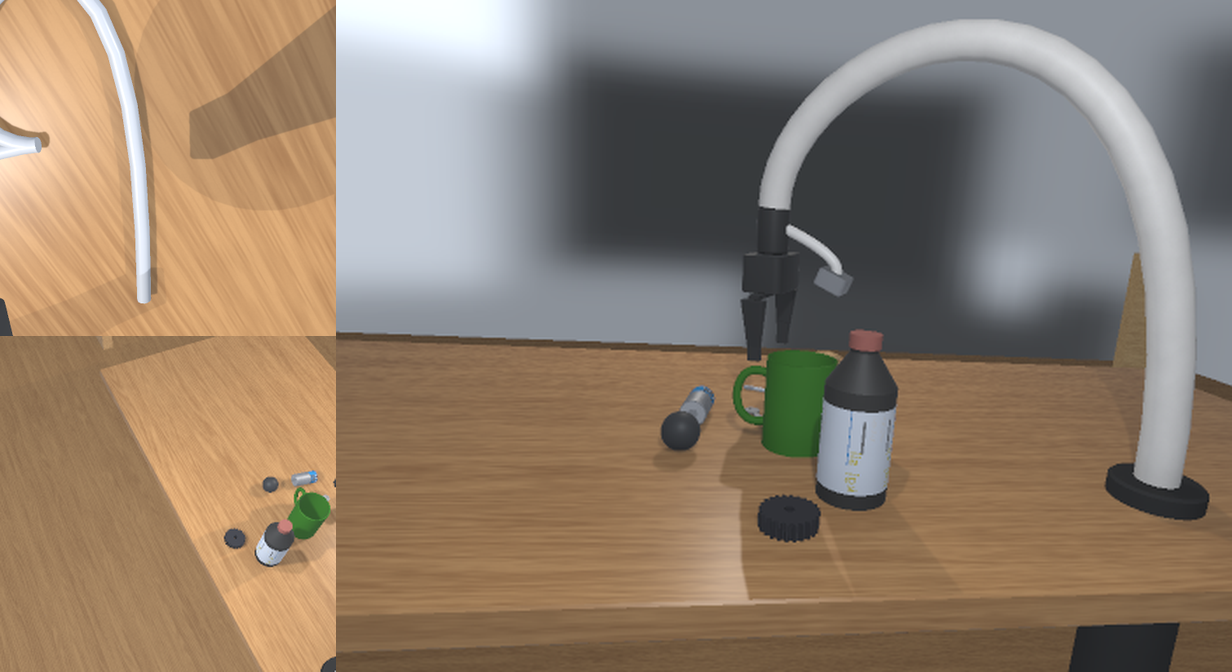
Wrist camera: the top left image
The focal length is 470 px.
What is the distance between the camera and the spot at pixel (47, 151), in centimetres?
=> 18.2
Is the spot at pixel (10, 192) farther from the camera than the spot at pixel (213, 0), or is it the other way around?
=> spot at pixel (10, 192)
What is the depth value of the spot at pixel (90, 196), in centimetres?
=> 18.7
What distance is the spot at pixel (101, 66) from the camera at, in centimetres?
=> 16.7
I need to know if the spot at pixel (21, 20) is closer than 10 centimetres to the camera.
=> No
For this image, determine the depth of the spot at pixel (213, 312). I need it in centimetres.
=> 20.1
